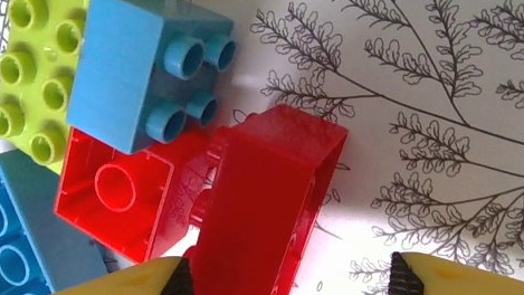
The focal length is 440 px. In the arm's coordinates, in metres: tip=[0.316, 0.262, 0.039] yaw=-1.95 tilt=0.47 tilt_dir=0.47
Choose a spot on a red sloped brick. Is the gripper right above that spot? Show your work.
Red sloped brick: at (260, 220)
Going straight down, the gripper lands at: (291, 274)
Gap right in the image ~ -0.005 m
Gap up in the image ~ 0.014 m
Image right, in the arm's axes = (cos(yaw), sin(yaw)) = (cos(-1.95), sin(-1.95)) = (-0.370, -0.929)
Image up, in the arm's axes = (-sin(yaw), cos(yaw)) = (0.929, -0.370)
Move = gap right * image right + gap up * image up = -0.005 * (-0.370, -0.929) + 0.014 * (0.929, -0.370) = (0.015, -0.001) m
Target = tip + move = (0.316, 0.262) + (0.015, -0.001) = (0.331, 0.261) m
Distance to move = sqrt(0.015**2 + (-0.001)**2) = 0.015 m
Lined up (within 0.02 m)? 0.015 < 0.02, so yes
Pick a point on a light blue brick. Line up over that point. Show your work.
Light blue brick: at (143, 69)
Going straight down, the gripper lands at: (291, 274)
Gap right in the image ~ -0.029 m
Gap up in the image ~ 0.044 m
Image right, in the arm's axes = (cos(yaw), sin(yaw)) = (cos(-1.95), sin(-1.95)) = (-0.370, -0.929)
Image up, in the arm's axes = (-sin(yaw), cos(yaw)) = (0.929, -0.370)
Move = gap right * image right + gap up * image up = -0.029 * (-0.370, -0.929) + 0.044 * (0.929, -0.370) = (0.052, 0.011) m
Target = tip + move = (0.316, 0.262) + (0.052, 0.011) = (0.368, 0.273) m
Distance to move = sqrt(0.052**2 + 0.011**2) = 0.053 m
Lined up already (within 0.02 m)? 0.053 >= 0.02, so no
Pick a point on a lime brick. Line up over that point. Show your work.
Lime brick: at (48, 30)
Going straight down, the gripper lands at: (291, 274)
Gap right in the image ~ -0.068 m
Gap up in the image ~ 0.055 m
Image right, in the arm's axes = (cos(yaw), sin(yaw)) = (cos(-1.95), sin(-1.95)) = (-0.370, -0.929)
Image up, in the arm's axes = (-sin(yaw), cos(yaw)) = (0.929, -0.370)
Move = gap right * image right + gap up * image up = -0.068 * (-0.370, -0.929) + 0.055 * (0.929, -0.370) = (0.076, 0.043) m
Target = tip + move = (0.316, 0.262) + (0.076, 0.043) = (0.392, 0.305) m
Distance to move = sqrt(0.076**2 + 0.043**2) = 0.087 m
Lined up already (within 0.02 m)? 0.087 >= 0.02, so no
